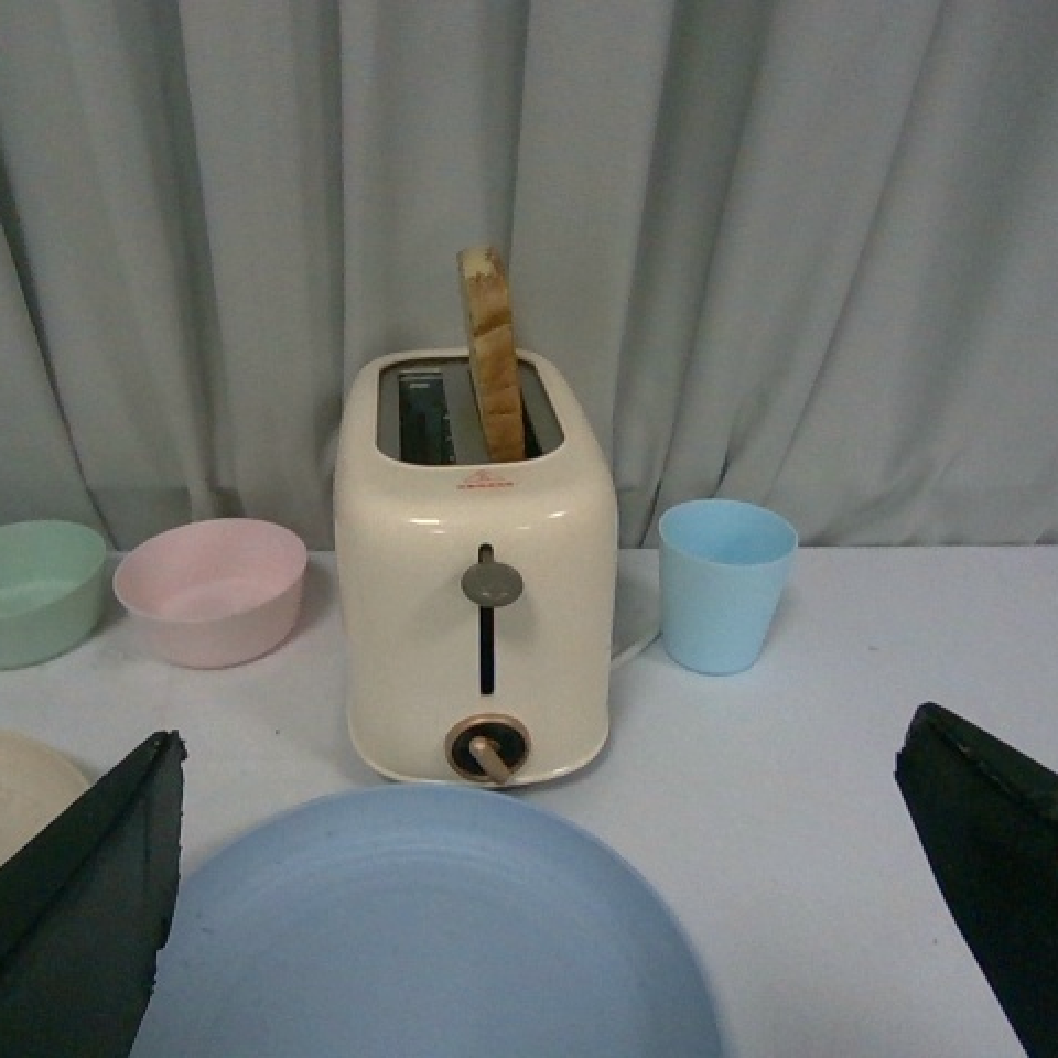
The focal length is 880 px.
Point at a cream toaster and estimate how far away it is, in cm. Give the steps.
Pixel: (474, 563)
Endpoints: (338, 566), (613, 566)
Size in pixels = 613 - 338 = 275 px
Actual size ≈ 12.0 cm
Distance = focal length · actual size / size in pixels = 880 · 12.0 / 275 = 38.4 cm
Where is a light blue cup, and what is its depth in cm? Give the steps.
Pixel: (735, 611)
Endpoints: (728, 501), (728, 673)
Size in pixels = 673 - 501 = 172 px
Actual size ≈ 10.0 cm
Distance = focal length · actual size / size in pixels = 880 · 10.0 / 172 = 51.2 cm
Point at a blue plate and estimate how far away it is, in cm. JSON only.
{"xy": [386, 920], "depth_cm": 36.6}
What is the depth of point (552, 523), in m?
0.361
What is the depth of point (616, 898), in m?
0.356
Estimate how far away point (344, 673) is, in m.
0.518
